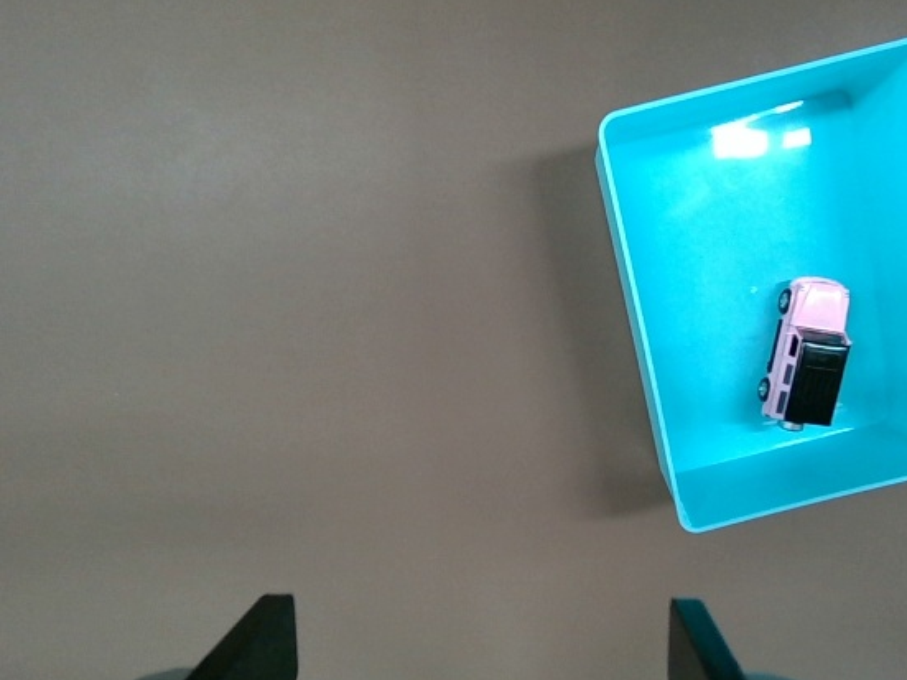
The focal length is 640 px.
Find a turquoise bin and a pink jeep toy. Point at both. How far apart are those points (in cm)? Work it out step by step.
Turquoise bin: at (751, 185), depth ≈ 54.5 cm
Pink jeep toy: at (799, 387), depth ≈ 53.2 cm
Gap in the image plane ≈ 17.7 cm
Depth gap = 54.5 - 53.2 = 1.3 cm
Distance = √(gap in the image plane² + depth gap²) = √(17.7² + 1.3²) = 17.7 cm
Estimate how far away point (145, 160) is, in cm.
52.7
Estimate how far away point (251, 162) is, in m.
0.529
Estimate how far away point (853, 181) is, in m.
0.545
